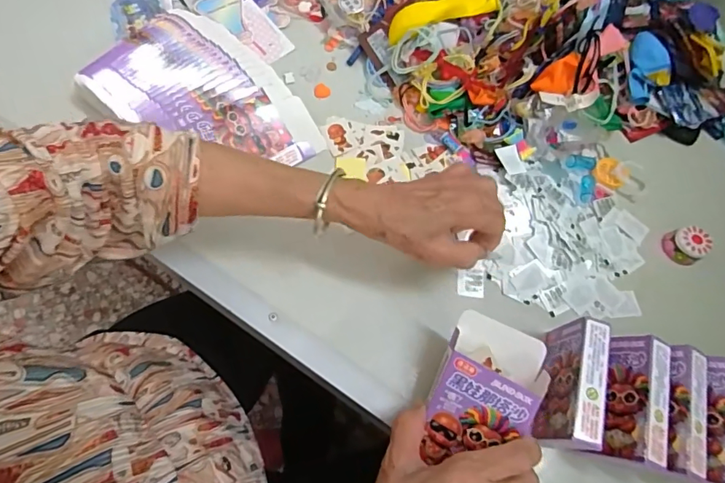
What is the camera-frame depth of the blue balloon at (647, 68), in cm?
50.2
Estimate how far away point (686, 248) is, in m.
0.434
